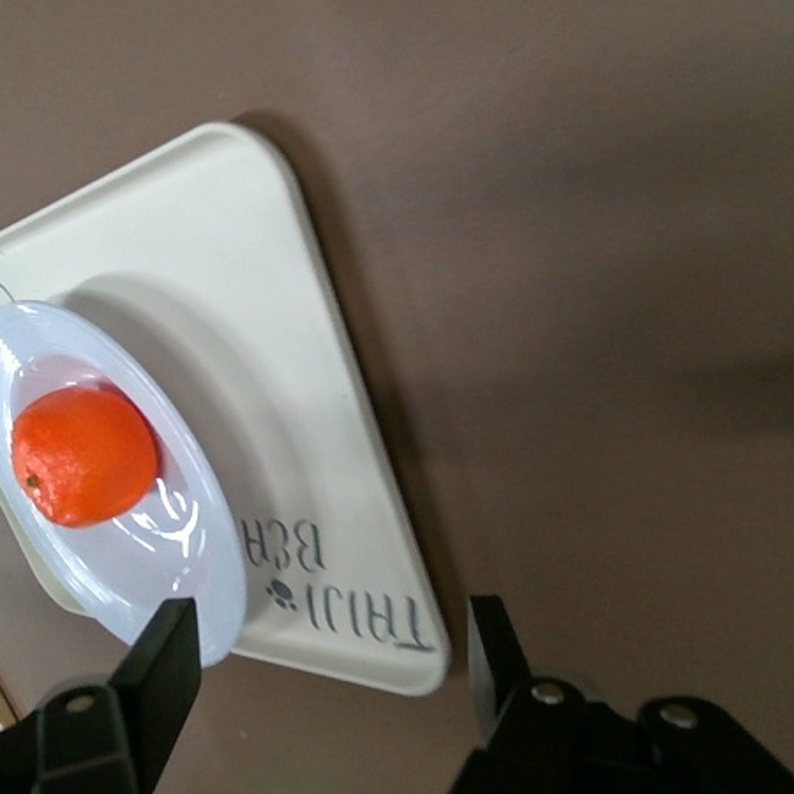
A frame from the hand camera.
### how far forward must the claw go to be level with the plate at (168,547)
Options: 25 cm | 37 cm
25 cm

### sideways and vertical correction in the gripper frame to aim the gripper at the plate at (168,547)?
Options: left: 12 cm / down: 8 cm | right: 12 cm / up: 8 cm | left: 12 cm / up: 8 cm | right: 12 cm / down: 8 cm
left: 12 cm / down: 8 cm

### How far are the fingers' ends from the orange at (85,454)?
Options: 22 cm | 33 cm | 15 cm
22 cm

